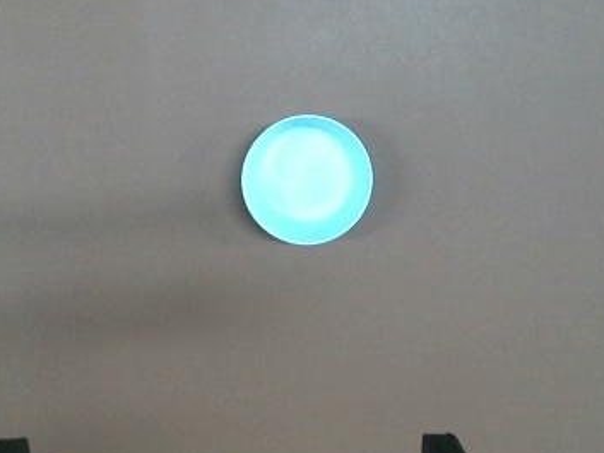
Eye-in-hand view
the depth at the blue bowl near (307, 176)?
A: 24.9 inches B: 47.3 inches
A
I'd like to know the width of the blue bowl near (307, 176).
A: 4.8 inches B: 10.4 inches C: 22.7 inches D: 2.2 inches
A
